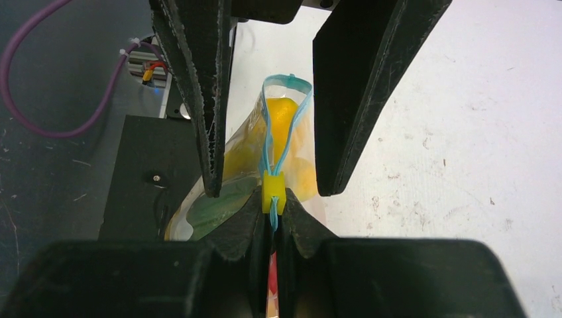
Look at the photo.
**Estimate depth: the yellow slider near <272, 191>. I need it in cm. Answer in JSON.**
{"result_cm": 10.6}

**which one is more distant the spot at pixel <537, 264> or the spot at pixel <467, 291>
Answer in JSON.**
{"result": "spot at pixel <537, 264>"}

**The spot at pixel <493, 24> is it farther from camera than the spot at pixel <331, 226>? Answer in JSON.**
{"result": true}

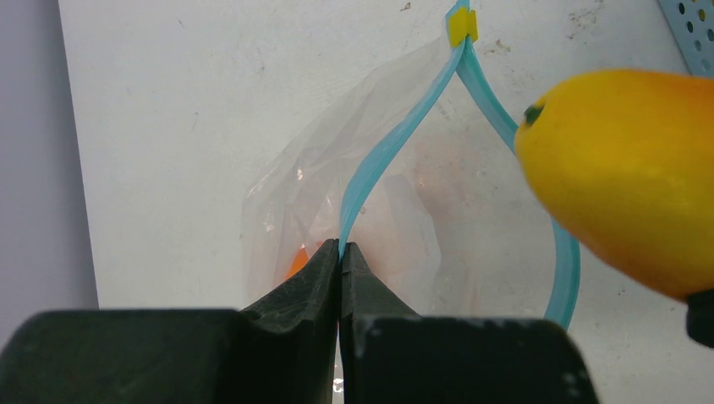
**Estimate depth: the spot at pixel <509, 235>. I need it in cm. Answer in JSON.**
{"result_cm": 30.9}

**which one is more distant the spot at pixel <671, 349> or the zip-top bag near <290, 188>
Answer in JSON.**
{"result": "zip-top bag near <290, 188>"}

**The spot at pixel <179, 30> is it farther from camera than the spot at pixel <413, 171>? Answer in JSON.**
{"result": true}

